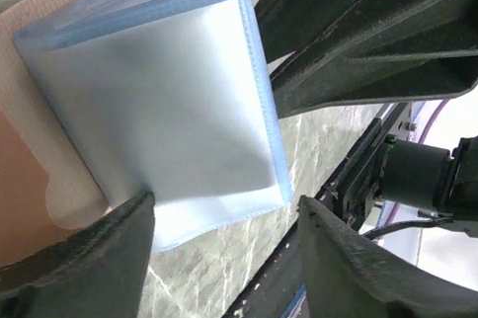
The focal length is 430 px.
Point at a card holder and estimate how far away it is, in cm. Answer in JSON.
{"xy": [154, 79], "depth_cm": 12.0}
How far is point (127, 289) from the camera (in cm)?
11.6
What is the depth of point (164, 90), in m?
0.122
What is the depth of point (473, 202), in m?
0.355
